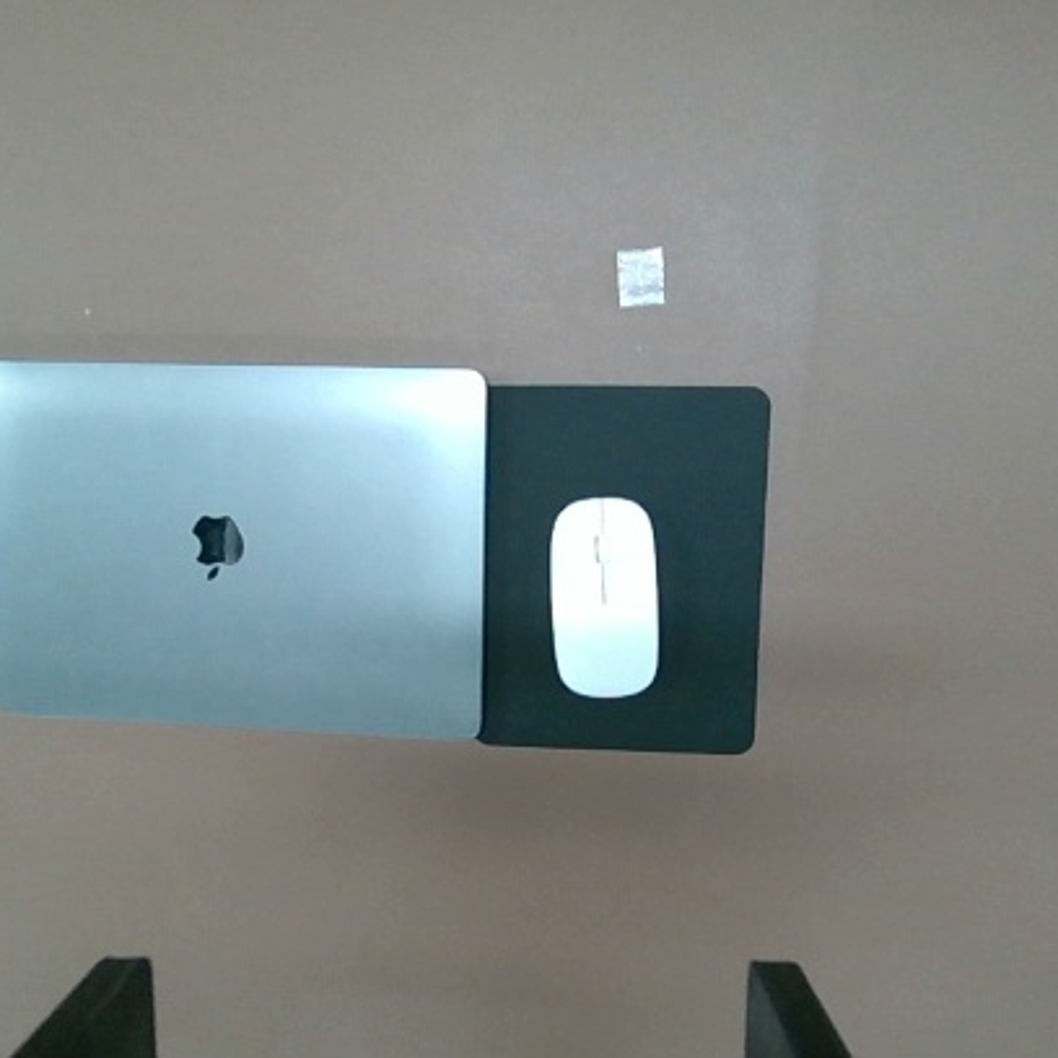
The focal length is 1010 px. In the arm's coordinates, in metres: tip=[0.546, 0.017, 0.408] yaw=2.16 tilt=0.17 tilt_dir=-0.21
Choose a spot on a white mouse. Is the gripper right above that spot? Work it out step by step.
White mouse: at (602, 556)
Spot straight below the gripper: (586, 567)
Error right in the image ≈ 0.009 m
Error up in the image ≈ 0.007 m
Image right, in the arm's axes = (cos(yaw), sin(yaw)) = (cos(2.16), sin(2.16)) = (-0.556, 0.831)
Image up, in the arm's axes = (-sin(yaw), cos(yaw)) = (-0.831, -0.556)
Move = error right * image right + error up * image up = 0.009 * (-0.556, 0.831) + 0.007 * (-0.831, -0.556) = (-0.011, 0.004) m
Target = tip + move = (0.546, 0.017) + (-0.011, 0.004) = (0.535, 0.021) m
Length of the move = sqrt((-0.011)^2 + 0.004^2) = 0.012 m
Lined up (within 0.02 m)? 0.012 < 0.02, so yes
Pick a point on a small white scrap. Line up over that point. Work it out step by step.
Small white scrap: at (639, 263)
Spot straight below the gripper: (586, 567)
Error right in the image ≈ 0.028 m
Error up in the image ≈ 0.161 m
Image right, in the arm's axes = (cos(yaw), sin(yaw)) = (cos(2.16), sin(2.16)) = (-0.556, 0.831)
Image up, in the arm's axes = (-sin(yaw), cos(yaw)) = (-0.831, -0.556)
Move = error right * image right + error up * image up = 0.028 * (-0.556, 0.831) + 0.161 * (-0.831, -0.556) = (-0.149, -0.066) m
Target = tip + move = (0.546, 0.017) + (-0.149, -0.066) = (0.397, -0.049) m
Length of the move = sqrt((-0.149)^2 + (-0.066)^2) = 0.163 m
Lined up to begin with (within 0.02 m)? 0.163 >= 0.02, so no
